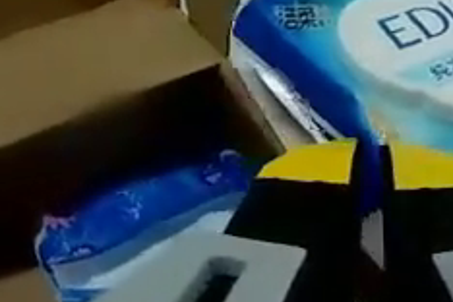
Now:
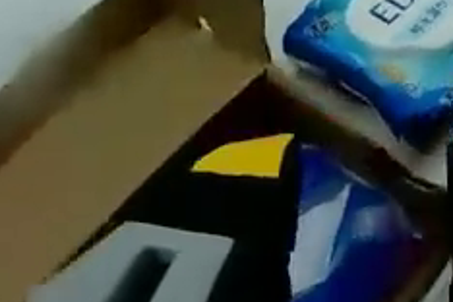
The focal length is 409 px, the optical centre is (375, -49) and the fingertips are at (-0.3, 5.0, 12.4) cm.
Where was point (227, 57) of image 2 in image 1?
[192, 42]
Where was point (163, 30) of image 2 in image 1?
out of view
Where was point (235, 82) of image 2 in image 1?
[185, 64]
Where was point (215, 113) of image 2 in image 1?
[157, 85]
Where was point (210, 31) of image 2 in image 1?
[185, 14]
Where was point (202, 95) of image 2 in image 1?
[150, 66]
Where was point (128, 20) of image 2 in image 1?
out of view
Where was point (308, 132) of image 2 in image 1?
[241, 138]
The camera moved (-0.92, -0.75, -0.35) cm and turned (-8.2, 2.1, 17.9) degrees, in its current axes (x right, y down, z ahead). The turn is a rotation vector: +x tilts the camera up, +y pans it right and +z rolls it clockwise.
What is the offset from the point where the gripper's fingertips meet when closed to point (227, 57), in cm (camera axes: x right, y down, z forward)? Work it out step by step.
Same point in image 1: (192, 42)
Lens distortion: too large to triangulate
Estimated depth ~ 19.0 cm
Right of the camera ~ -7.4 cm
Down from the camera ~ 5.2 cm
Offset = (right, down, depth) - fingertips = (-7.4, 5.2, 19.0) - (-0.3, 5.0, 12.4) = (-7.1, 0.2, 6.6) cm
Would closing now pinch that exact spot? no
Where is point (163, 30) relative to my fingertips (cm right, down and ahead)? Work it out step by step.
Same point in image 1: out of view, so can't triangulate
Estimated depth ~ 25.2 cm
Right of the camera ~ -14.7 cm
Down from the camera ~ 5.4 cm
Offset = (right, down, depth) - fingertips = (-14.7, 5.4, 25.2) - (-0.3, 5.0, 12.4) = (-14.4, 0.4, 12.8) cm
Would closing now pinch that exact spot? no
